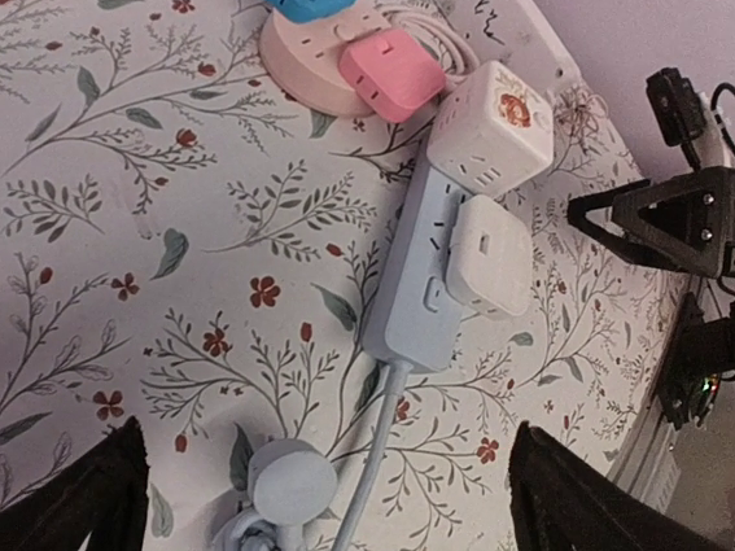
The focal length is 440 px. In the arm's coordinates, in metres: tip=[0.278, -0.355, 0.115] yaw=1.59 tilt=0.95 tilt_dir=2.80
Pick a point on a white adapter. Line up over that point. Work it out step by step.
White adapter: at (491, 139)
Spot straight below the gripper: (224, 436)
Gap right in the picture ≈ 0.110 m
Gap up in the picture ≈ 0.146 m
Picture right, in the arm's axes = (cos(yaw), sin(yaw)) = (cos(1.59), sin(1.59)) = (-0.019, 1.000)
Picture up, in the arm's axes = (-sin(yaw), cos(yaw)) = (-1.000, -0.019)
Move = gap right × picture right + gap up × picture up = 0.110 × (-0.019, 1.000) + 0.146 × (-1.000, -0.019) = (-0.148, 0.107) m
Target = tip + move = (0.278, -0.355) + (-0.148, 0.107) = (0.130, -0.248) m
Length of the move = √((-0.148)² + 0.107²) = 0.183 m
Lined up before the move (within 0.02 m)? 0.183 ≥ 0.02, so no
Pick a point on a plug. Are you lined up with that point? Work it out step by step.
Plug: at (393, 74)
Spot straight below the gripper: (224, 436)
Gap right in the picture ≈ 0.072 m
Gap up in the picture ≈ 0.201 m
Picture right, in the arm's axes = (cos(yaw), sin(yaw)) = (cos(1.59), sin(1.59)) = (-0.019, 1.000)
Picture up, in the arm's axes = (-sin(yaw), cos(yaw)) = (-1.000, -0.019)
Move = gap right × picture right + gap up × picture up = 0.072 × (-0.019, 1.000) + 0.201 × (-1.000, -0.019) = (-0.202, 0.068) m
Target = tip + move = (0.278, -0.355) + (-0.202, 0.068) = (0.076, -0.287) m
Length of the move = √((-0.202)² + 0.068²) = 0.213 m
Lined up (within 0.02 m)? 0.213 ≥ 0.02, so no
